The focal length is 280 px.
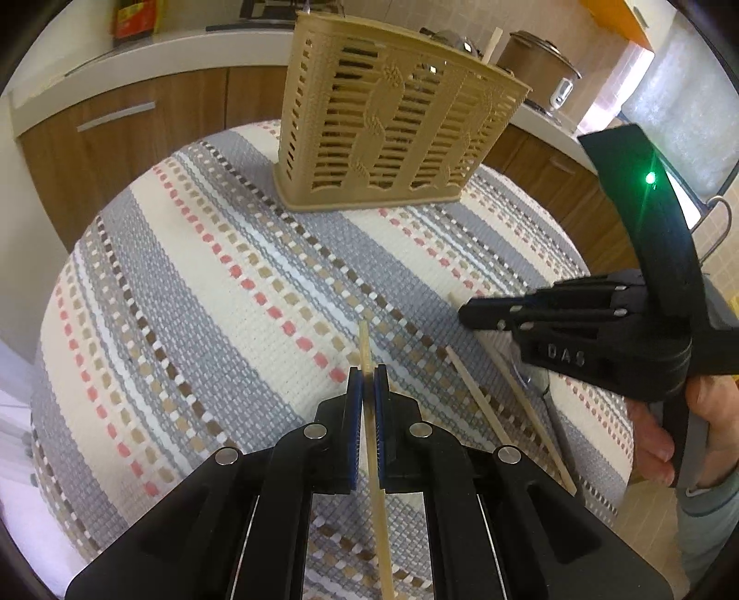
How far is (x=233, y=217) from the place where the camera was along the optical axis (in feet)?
0.604

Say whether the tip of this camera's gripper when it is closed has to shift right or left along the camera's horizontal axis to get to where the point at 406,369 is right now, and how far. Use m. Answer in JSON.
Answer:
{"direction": "right", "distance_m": 0.022}

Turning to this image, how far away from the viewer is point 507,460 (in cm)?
6.2

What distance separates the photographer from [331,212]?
213 mm

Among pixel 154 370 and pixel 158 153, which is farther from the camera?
pixel 158 153

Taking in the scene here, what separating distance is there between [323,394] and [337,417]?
5.8cm

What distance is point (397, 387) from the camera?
159mm

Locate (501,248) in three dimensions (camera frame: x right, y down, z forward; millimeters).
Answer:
(130, -57, 255)

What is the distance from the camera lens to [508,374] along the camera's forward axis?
185 mm

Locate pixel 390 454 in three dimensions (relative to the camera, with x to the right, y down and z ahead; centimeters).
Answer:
(0.6, 4.2, 7.4)

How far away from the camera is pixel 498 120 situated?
7.24 inches

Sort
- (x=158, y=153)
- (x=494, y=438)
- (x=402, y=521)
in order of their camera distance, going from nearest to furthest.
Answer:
(x=402, y=521) < (x=494, y=438) < (x=158, y=153)

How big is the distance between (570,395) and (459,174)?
226mm

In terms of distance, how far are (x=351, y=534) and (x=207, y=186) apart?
26.1 cm

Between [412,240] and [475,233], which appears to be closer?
[412,240]

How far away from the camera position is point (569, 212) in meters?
0.793

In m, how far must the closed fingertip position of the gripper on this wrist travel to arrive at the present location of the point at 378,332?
0.046

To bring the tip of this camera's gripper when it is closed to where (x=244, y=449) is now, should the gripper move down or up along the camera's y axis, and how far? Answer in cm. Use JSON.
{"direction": "down", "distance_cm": 3.7}

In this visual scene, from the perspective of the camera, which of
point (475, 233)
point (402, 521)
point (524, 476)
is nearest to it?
point (524, 476)

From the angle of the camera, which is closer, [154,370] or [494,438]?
[154,370]

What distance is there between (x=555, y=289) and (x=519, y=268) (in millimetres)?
97

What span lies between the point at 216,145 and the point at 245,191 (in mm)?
84

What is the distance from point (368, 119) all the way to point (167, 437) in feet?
0.707

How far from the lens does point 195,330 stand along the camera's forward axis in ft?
0.458

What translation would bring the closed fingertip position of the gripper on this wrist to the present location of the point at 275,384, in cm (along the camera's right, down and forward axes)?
(-4.9, 0.6, 0.9)

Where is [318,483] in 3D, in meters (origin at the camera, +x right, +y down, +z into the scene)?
(-0.014, 0.048, 0.065)

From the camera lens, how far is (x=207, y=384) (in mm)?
128
